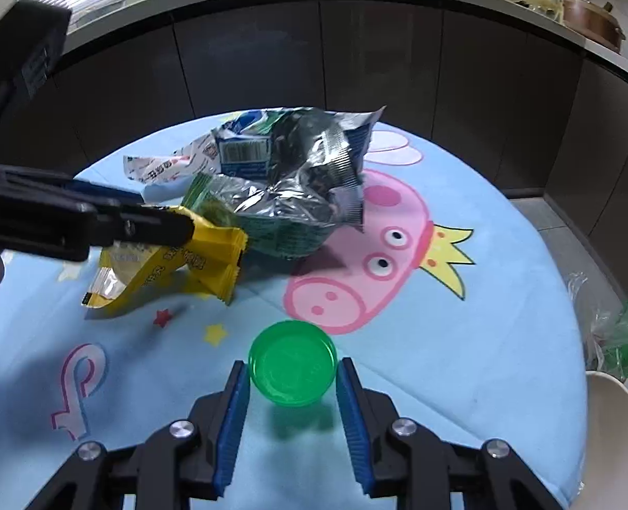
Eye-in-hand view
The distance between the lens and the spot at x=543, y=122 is 90.6 centimetres.
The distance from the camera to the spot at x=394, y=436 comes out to 7.2 centimetres.
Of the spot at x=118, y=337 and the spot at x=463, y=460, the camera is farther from the spot at x=118, y=337.
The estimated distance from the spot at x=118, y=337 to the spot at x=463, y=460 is 19.1 centimetres.
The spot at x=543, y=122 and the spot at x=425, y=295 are 122.9 centimetres apart.
